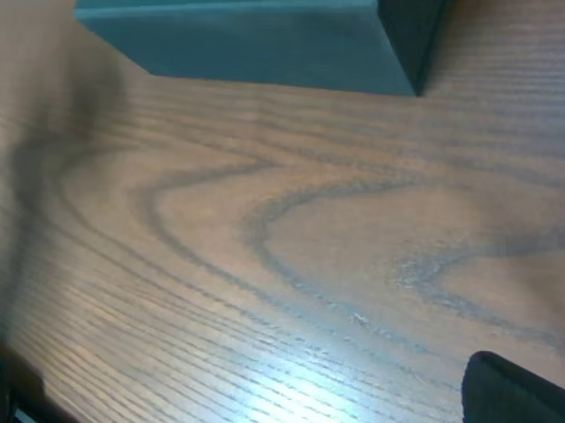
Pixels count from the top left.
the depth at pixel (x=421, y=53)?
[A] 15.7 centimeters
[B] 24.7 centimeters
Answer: [B]
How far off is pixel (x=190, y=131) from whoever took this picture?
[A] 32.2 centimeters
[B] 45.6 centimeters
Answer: [A]
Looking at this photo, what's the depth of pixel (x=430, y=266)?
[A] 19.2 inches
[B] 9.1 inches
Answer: [B]
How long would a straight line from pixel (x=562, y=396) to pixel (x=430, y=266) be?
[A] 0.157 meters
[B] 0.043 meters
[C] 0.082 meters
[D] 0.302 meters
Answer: [A]
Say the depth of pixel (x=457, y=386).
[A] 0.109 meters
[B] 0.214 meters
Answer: [B]
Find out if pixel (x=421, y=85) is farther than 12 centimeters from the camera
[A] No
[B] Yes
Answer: [B]
